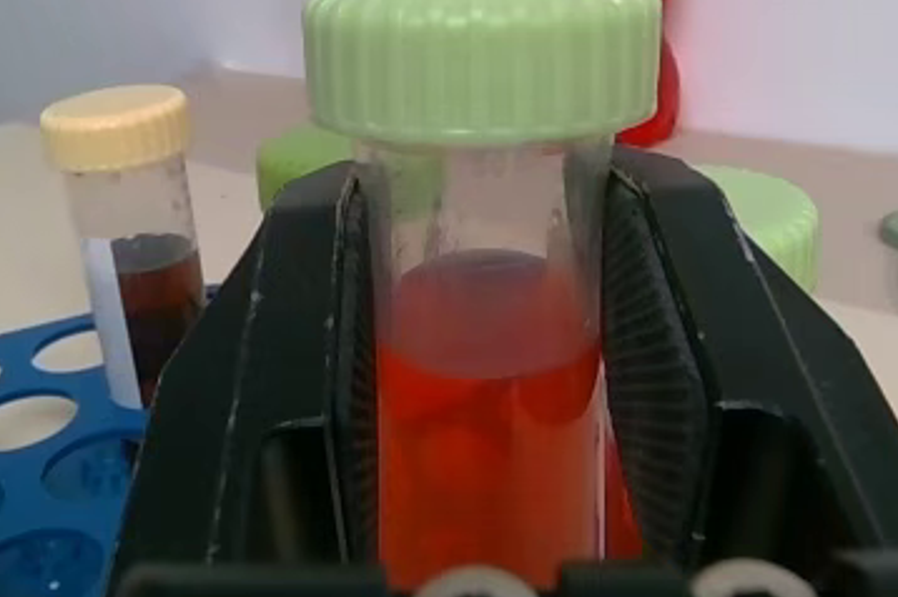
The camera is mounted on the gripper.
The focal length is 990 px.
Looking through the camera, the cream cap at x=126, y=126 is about 21.8 centimeters away.
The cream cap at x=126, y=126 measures 3.2 centimeters across.
